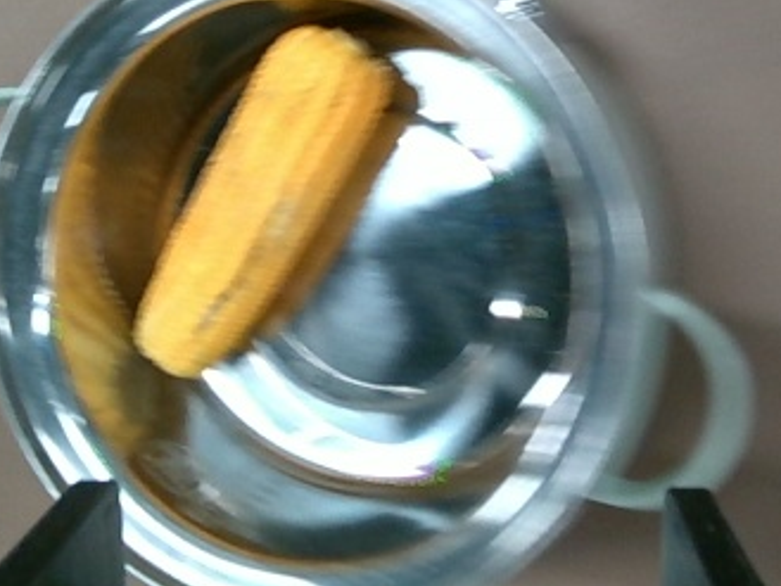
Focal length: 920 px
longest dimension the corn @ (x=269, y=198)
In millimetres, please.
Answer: 148 millimetres
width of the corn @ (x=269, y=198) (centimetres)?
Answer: 6 centimetres
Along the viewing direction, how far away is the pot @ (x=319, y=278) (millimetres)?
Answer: 389 millimetres
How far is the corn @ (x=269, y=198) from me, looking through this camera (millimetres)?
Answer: 348 millimetres
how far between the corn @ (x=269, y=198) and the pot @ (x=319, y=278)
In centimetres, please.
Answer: 5 centimetres
